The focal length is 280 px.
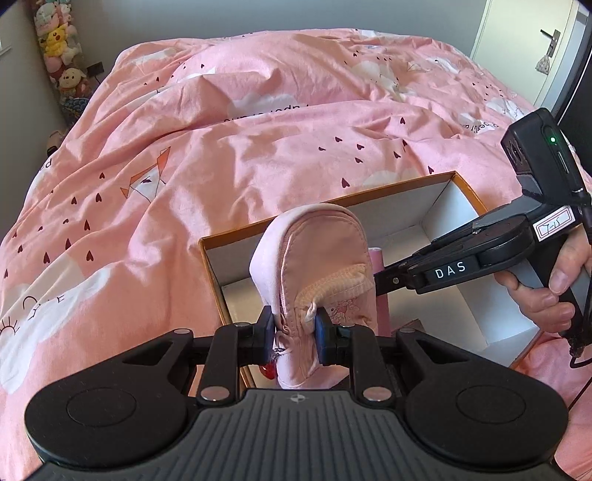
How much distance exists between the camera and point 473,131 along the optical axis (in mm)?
552

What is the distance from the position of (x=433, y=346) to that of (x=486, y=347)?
314 mm

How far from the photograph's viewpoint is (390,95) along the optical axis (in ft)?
1.762

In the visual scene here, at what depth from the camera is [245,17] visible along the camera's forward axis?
126.9 cm

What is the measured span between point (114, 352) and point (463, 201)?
1.316 feet

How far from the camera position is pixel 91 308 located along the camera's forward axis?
198mm

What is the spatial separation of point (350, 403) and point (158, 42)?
1135 mm

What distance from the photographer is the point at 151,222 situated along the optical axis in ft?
0.985

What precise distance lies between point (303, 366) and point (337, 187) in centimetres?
26.4

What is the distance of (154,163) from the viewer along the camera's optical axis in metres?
0.390

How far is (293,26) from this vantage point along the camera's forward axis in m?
1.392

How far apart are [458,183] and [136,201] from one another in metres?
0.423

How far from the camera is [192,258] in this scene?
11.66 inches

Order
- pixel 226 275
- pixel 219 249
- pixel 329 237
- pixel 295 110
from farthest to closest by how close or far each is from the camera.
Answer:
pixel 295 110, pixel 226 275, pixel 219 249, pixel 329 237

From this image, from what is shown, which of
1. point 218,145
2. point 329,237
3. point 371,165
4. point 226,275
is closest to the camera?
point 329,237

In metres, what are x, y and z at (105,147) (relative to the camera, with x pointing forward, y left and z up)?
(0.397, 0.353, 0.183)

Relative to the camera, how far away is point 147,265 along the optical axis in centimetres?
26.6

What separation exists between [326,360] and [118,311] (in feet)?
0.689

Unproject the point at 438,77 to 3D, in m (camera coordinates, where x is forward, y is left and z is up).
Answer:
(0.728, -0.485, 0.580)

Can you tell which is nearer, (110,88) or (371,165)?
(371,165)

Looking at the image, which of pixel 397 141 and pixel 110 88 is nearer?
pixel 397 141

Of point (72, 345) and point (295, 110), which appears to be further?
point (295, 110)

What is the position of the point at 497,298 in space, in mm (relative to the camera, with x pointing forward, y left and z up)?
(271, -248, -63)
